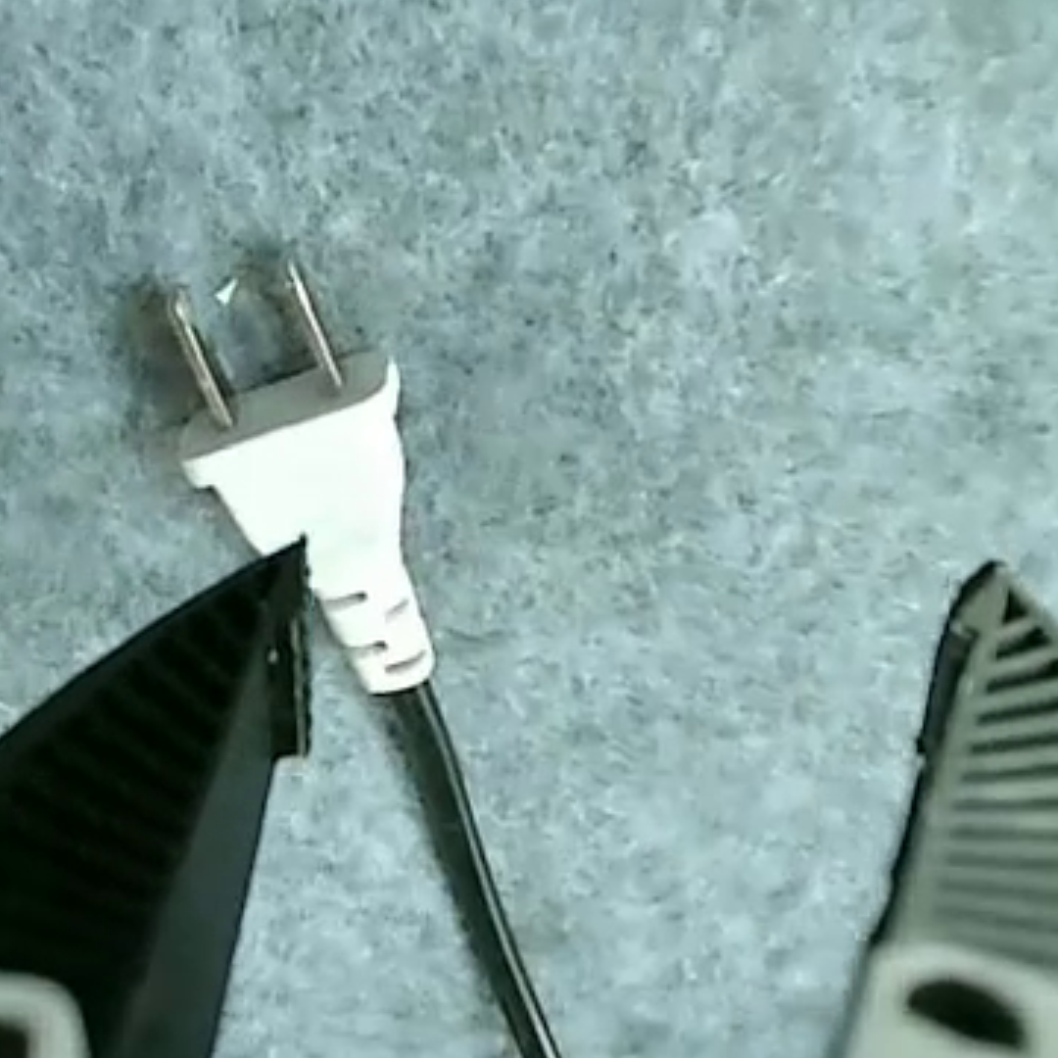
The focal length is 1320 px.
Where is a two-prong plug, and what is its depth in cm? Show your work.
Position in the image: (304, 451)
Endpoints: (217, 494), (404, 471)
Size in the image = √((404 − 217)² + (494 − 471)²) = 188 px
True size ≈ 2.0 cm
Depth = focal length × true size / size in the image = 1320 × 2.0 / 188 = 14.0 cm
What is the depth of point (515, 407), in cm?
14.7
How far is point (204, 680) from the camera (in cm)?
10.9
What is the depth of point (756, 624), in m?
0.16
